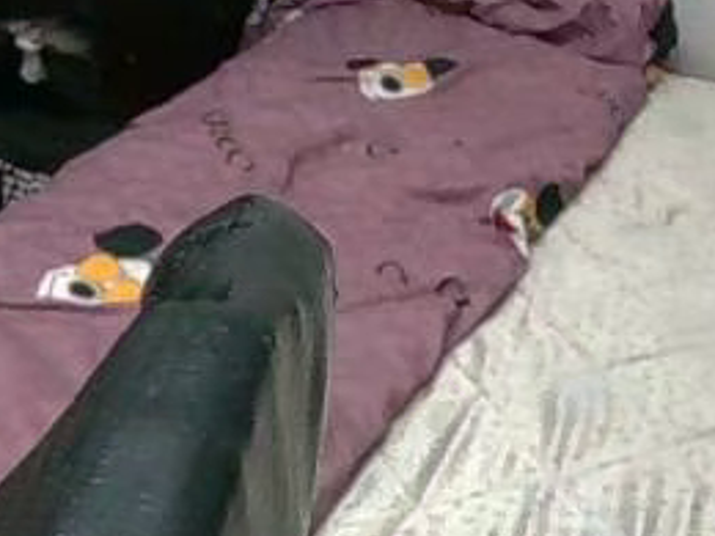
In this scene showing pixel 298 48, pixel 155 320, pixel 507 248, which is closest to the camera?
pixel 155 320

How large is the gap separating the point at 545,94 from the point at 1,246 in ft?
1.925

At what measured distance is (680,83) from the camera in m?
1.341

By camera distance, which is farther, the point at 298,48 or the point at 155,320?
the point at 298,48

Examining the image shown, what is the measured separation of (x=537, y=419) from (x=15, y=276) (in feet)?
1.382

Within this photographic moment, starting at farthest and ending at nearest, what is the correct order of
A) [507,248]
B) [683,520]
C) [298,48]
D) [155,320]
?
[298,48] → [507,248] → [683,520] → [155,320]

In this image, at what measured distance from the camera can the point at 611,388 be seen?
2.678 ft

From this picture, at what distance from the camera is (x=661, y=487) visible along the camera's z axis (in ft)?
2.375

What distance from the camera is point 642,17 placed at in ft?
4.148

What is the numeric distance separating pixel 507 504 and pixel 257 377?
2.173 ft

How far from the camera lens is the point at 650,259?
0.979 metres

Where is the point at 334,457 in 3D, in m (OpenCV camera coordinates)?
(-0.013, 0.120, 0.721)

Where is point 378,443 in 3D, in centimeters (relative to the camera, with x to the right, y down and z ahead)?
(1.6, 11.7, 75.4)

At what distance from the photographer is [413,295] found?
2.888 feet

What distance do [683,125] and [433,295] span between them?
50.5cm

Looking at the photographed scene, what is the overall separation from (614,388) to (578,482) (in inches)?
4.40

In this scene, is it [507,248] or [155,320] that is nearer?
[155,320]

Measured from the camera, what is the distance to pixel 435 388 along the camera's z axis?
2.657 feet

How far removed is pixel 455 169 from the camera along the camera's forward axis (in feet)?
3.432

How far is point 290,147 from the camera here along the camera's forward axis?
1.080 m

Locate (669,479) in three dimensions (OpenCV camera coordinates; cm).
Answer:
(20.9, 14.0, 73.2)

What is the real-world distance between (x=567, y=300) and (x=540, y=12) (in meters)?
0.531

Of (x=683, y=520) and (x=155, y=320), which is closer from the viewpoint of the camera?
(x=155, y=320)
